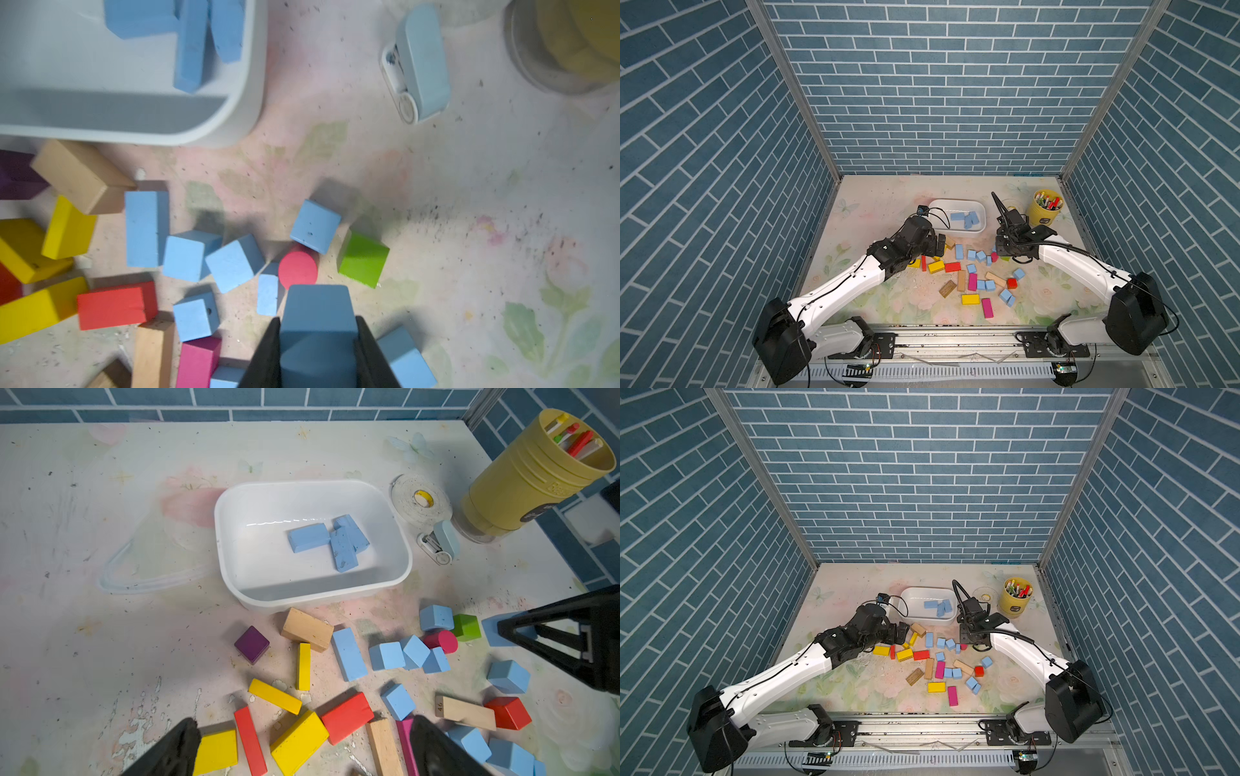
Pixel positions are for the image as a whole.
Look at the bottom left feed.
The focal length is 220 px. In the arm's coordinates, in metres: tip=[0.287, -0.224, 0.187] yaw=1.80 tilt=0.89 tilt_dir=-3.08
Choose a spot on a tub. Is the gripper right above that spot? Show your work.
Tub: pixel (220, 545)
Where the gripper would land: (275, 705)
Gap right in the image ≈ -0.072 m
Gap up in the image ≈ 0.154 m
Image right, in the arm's axes = (cos(yaw), sin(yaw)) = (cos(1.80), sin(1.80)) = (-0.227, 0.974)
Image up, in the arm's axes = (-sin(yaw), cos(yaw)) = (-0.974, -0.227)
Move = gap right × image right + gap up × image up = -0.072 × (-0.227, 0.974) + 0.154 × (-0.974, -0.227) = (-0.134, -0.105) m
New position = tip + move = (0.287, -0.224) + (-0.134, -0.105) = (0.153, -0.329) m
Distance to move = √((-0.134)² + (-0.105)²) = 0.170 m
Lined up (within 0.02 m)? 0.170 ≥ 0.02, so no
